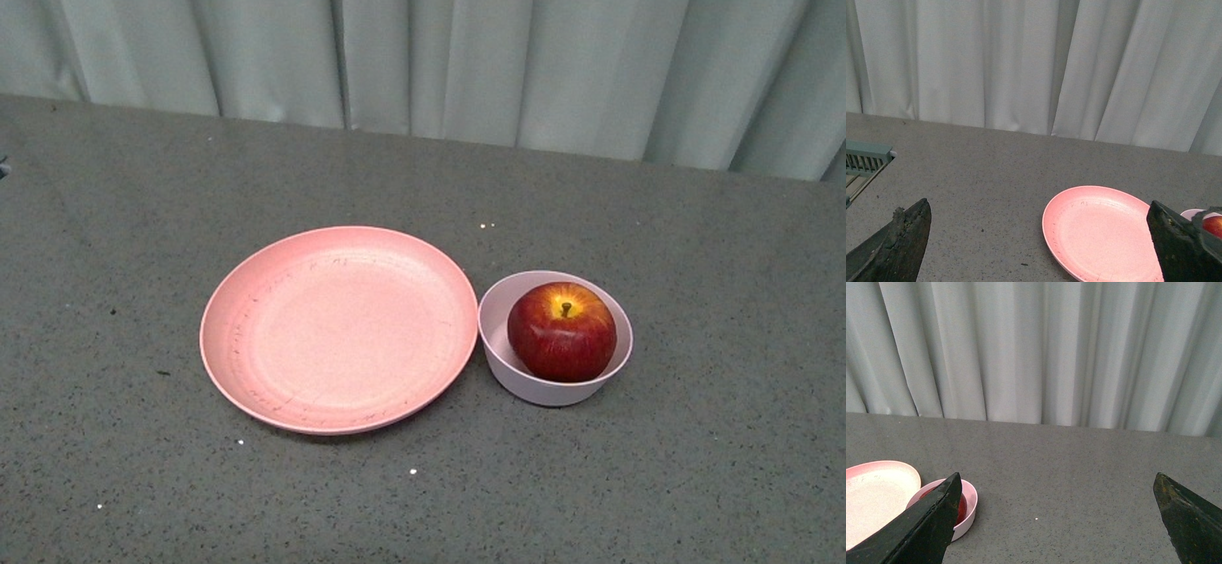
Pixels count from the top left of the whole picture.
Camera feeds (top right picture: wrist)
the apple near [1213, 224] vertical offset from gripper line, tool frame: down: 225 mm
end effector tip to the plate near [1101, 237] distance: 393 mm
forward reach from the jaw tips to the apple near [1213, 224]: 223 mm
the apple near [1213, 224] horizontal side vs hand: right
